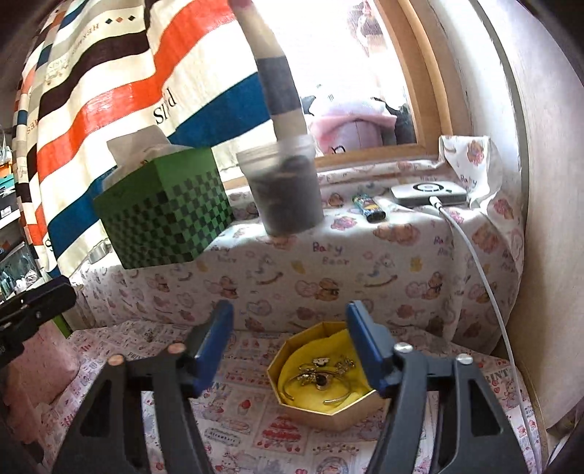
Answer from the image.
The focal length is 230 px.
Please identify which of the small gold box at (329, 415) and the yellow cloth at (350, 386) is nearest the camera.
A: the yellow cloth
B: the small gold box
B: the small gold box
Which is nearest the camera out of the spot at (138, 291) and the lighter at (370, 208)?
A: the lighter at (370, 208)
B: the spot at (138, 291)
A: the lighter at (370, 208)
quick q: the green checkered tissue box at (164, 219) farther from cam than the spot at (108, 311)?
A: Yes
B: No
B: No
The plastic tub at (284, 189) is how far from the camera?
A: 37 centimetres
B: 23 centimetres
B: 23 centimetres
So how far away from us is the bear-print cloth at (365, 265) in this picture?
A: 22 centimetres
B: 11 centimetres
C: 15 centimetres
A: 22 centimetres
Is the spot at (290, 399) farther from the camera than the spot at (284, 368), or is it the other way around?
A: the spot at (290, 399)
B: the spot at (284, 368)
B: the spot at (284, 368)
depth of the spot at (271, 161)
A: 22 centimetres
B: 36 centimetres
A: 22 centimetres
